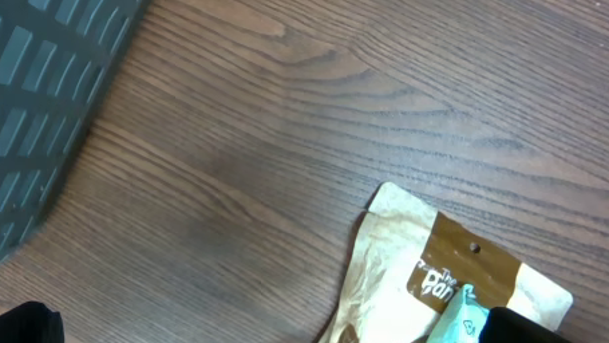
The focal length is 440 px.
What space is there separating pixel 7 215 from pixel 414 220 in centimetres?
26.7

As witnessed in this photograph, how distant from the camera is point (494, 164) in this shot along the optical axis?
32.2cm

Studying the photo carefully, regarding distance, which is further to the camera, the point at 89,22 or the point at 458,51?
the point at 458,51

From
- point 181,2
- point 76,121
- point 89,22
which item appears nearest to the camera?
point 89,22

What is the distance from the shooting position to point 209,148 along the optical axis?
319mm

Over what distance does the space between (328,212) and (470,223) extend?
10.1 centimetres

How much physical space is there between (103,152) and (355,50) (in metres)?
0.20

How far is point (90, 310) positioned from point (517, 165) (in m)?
0.34

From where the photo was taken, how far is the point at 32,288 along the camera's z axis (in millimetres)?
321

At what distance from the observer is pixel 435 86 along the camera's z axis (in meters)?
0.32

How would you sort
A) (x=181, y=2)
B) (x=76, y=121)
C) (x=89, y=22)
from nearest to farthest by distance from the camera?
(x=89, y=22), (x=76, y=121), (x=181, y=2)

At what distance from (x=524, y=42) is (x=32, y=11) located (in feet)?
1.01

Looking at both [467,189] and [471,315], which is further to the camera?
[467,189]

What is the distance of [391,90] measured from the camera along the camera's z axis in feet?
1.05

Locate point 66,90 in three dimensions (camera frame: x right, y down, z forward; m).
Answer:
(-0.142, -0.048, 0.247)

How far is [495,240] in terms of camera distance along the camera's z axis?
1.057 ft

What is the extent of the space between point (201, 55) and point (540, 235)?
276mm

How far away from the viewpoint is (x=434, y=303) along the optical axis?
299 mm

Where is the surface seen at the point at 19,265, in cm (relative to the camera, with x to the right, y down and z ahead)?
(-22.5, 7.4, 32.0)

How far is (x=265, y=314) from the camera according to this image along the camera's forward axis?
0.32 metres

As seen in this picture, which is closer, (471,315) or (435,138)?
(471,315)

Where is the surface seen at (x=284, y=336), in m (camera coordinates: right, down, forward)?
(-0.016, 0.123, 0.322)

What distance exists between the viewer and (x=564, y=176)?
1.058 ft
